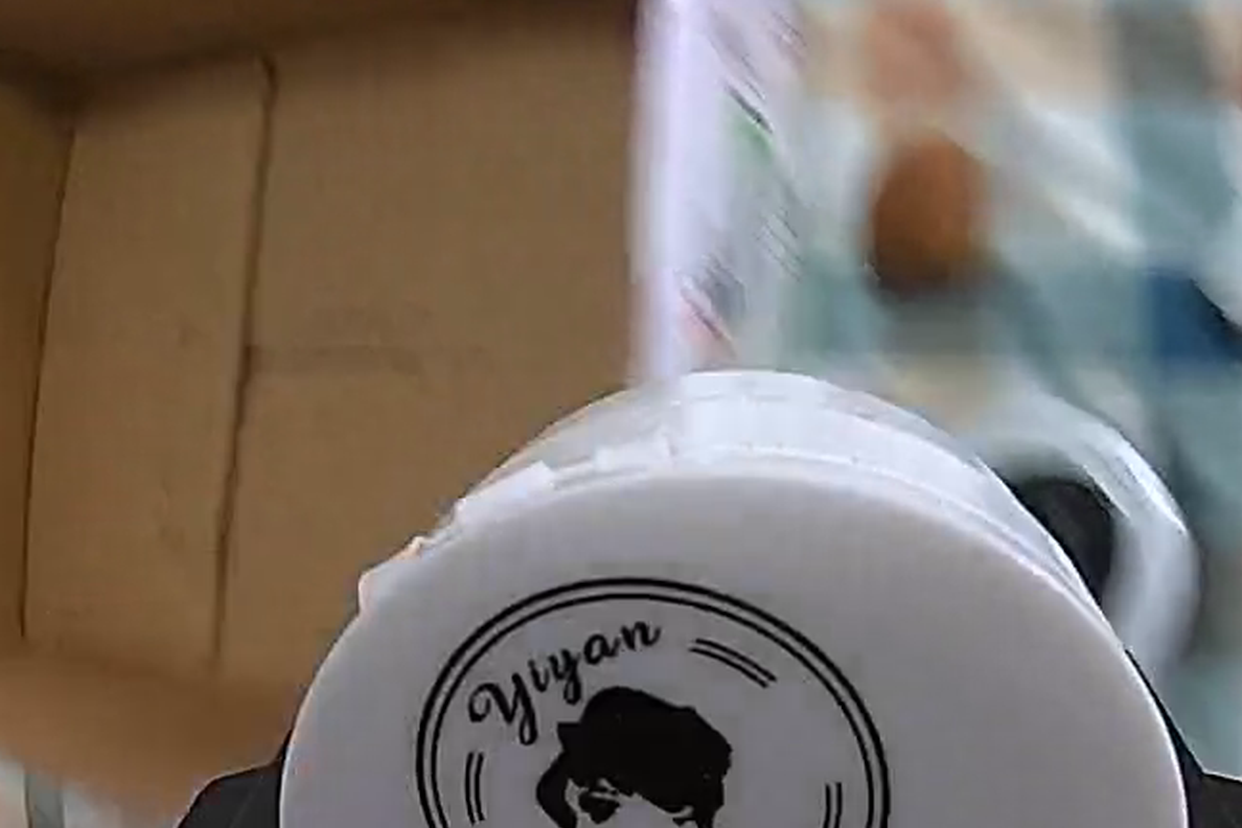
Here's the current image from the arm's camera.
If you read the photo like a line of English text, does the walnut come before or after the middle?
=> After
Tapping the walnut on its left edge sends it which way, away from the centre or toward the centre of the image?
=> Away from the centre
